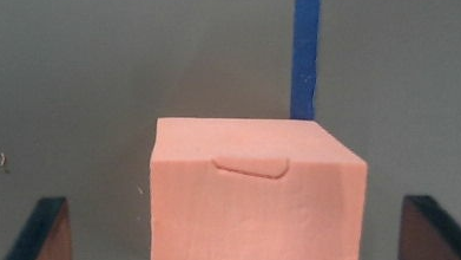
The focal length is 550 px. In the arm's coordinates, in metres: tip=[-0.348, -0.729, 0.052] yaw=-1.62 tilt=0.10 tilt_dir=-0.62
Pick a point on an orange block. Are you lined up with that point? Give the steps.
Orange block: pixel (258, 197)
Going straight down, the gripper lands at: (233, 211)
Offset right in the image ≈ 0.007 m
Offset up in the image ≈ 0.005 m
Image right, in the arm's axes = (cos(yaw), sin(yaw)) = (cos(-1.62), sin(-1.62)) = (-0.049, -0.999)
Image up, in the arm's axes = (-sin(yaw), cos(yaw)) = (0.999, -0.049)
Move = offset right × image right + offset up × image up = 0.007 × (-0.049, -0.999) + 0.005 × (0.999, -0.049) = (0.005, -0.007) m
New position = tip + move = (-0.348, -0.729) + (0.005, -0.007) = (-0.343, -0.736) m
Distance to move = √(0.005² + (-0.007)²) = 0.009 m
Lined up (within 0.02 m)? 0.009 < 0.02, so yes
